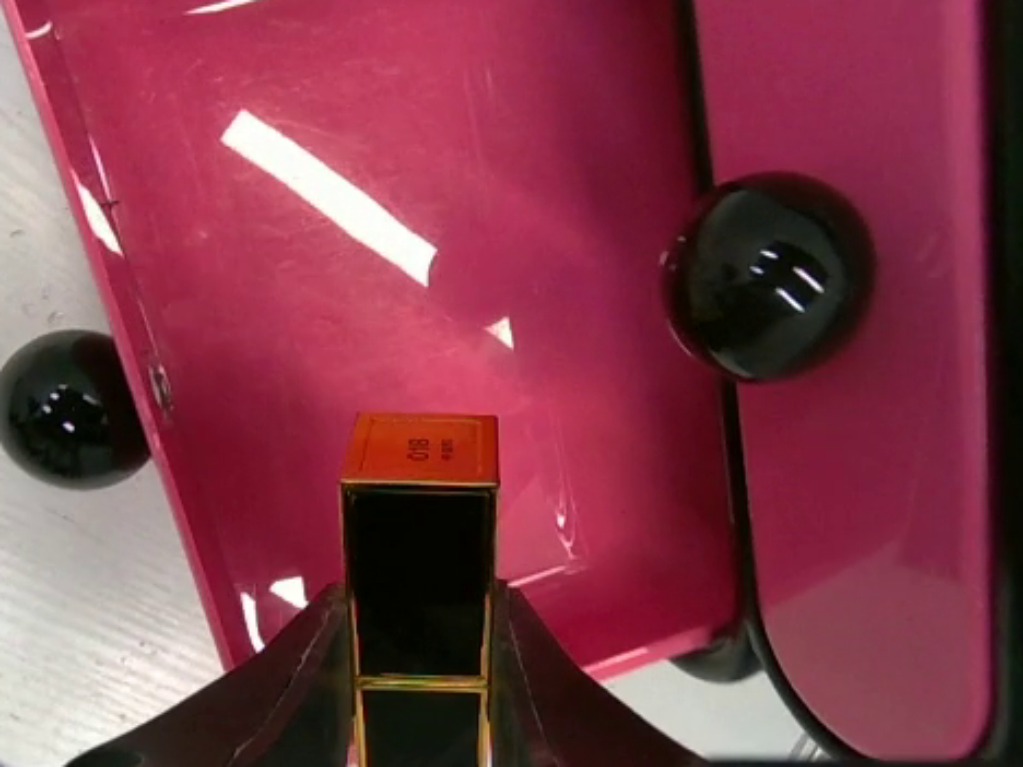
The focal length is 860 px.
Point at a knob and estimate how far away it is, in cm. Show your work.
Position in the image: (772, 265)
Endpoints: (771, 173), (771, 379)
Size in pixels = 379 − 173 = 206 px
Actual size ≈ 3.0 cm
Distance from the camera = focal length × actual size / size in pixels = 860 × 3.0 / 206 = 12.5 cm
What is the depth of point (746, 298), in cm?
12.2
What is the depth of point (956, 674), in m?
0.133
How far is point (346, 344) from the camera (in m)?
0.194
